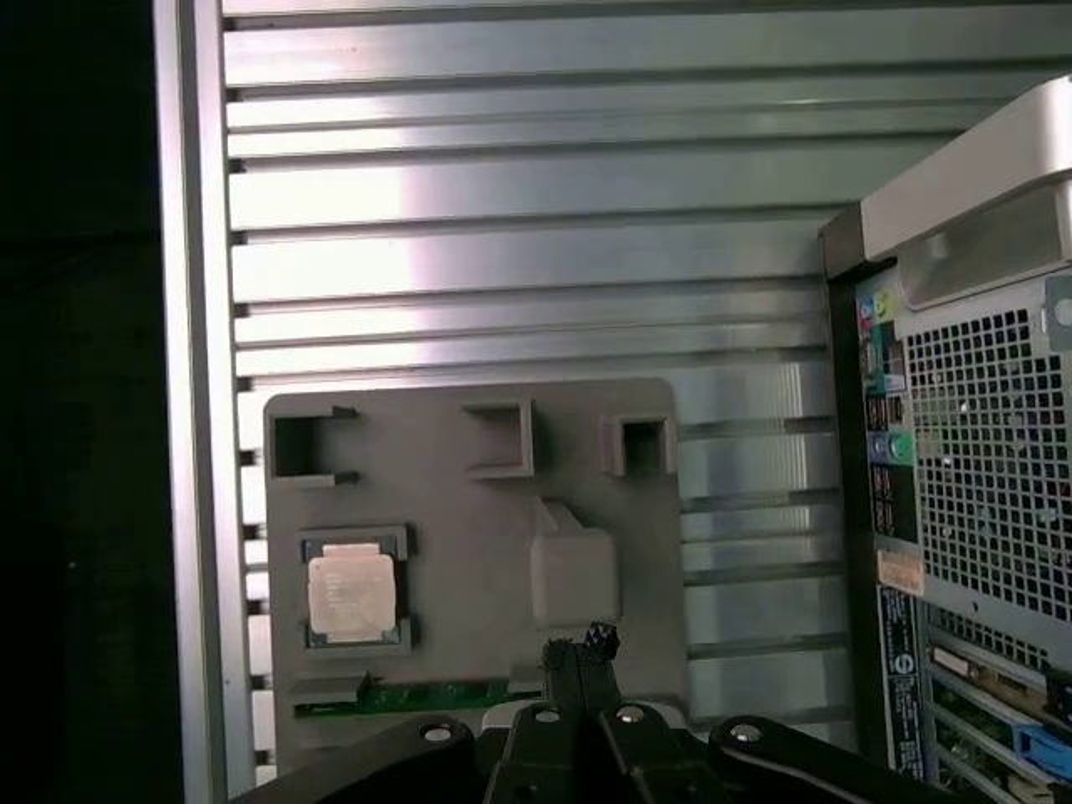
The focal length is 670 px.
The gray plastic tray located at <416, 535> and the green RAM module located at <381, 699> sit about 0.083 m from each other.
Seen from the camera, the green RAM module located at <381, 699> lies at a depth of 0.330 m.
